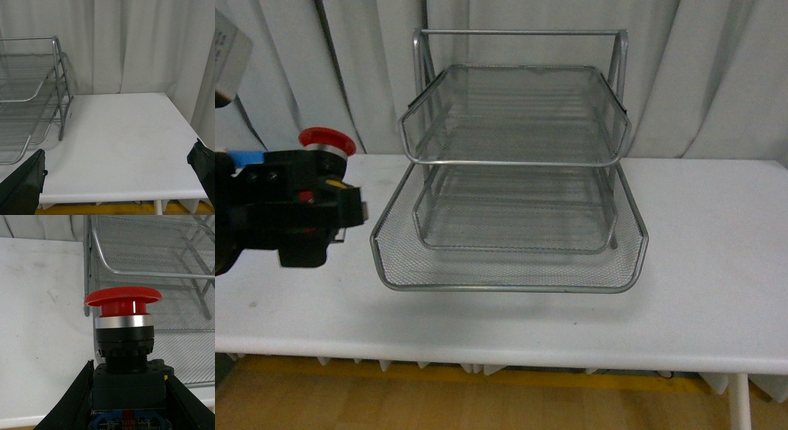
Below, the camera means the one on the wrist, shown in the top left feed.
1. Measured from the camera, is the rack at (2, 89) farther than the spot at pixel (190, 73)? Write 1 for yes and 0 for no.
0
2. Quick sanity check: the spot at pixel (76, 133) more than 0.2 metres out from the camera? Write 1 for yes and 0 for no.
1
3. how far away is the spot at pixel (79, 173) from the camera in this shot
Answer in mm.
Depth: 409 millimetres.
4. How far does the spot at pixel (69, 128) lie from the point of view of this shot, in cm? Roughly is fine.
About 55 centimetres.
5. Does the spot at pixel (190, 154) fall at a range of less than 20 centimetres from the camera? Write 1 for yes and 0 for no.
1
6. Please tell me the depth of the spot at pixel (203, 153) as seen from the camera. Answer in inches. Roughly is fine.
Estimated at 4 inches.
